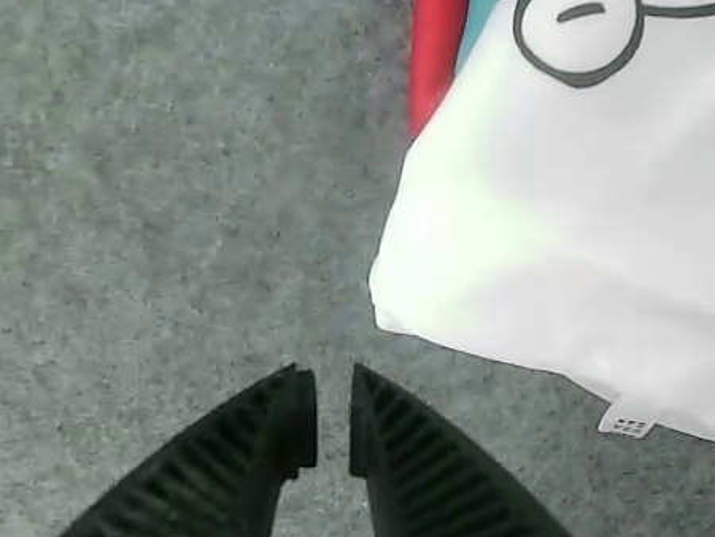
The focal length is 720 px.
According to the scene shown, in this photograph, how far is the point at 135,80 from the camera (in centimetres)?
21.4

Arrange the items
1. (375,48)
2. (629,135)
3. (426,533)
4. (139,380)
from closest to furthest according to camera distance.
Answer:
(426,533) < (629,135) < (375,48) < (139,380)

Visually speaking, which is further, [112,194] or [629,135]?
[112,194]

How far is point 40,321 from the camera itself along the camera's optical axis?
23.3 cm

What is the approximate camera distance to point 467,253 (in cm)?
18.1

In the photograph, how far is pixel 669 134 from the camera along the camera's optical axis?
6.45 inches

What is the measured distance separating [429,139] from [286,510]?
142mm

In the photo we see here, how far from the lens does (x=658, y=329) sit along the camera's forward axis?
7.49 inches

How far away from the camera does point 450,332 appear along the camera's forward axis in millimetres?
192

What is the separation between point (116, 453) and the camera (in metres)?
0.244

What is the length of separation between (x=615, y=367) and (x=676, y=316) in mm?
23

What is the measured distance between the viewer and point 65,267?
22.9 cm

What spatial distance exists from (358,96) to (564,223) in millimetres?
74

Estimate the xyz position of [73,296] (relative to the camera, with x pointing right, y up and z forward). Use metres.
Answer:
(-0.090, -0.009, 0.231)

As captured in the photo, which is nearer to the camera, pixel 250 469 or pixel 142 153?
pixel 250 469

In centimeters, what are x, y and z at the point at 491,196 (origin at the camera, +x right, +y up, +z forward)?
(3.2, 1.7, 17.4)

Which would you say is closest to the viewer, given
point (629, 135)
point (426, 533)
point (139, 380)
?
point (426, 533)

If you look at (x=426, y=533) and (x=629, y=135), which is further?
(x=629, y=135)

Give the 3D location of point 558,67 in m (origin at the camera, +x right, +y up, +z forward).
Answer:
(0.044, 0.044, 0.159)

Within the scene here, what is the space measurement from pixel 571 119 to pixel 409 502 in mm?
101

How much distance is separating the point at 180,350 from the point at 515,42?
141mm

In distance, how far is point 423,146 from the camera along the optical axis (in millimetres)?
176

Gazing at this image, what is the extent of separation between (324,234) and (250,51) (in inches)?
2.25
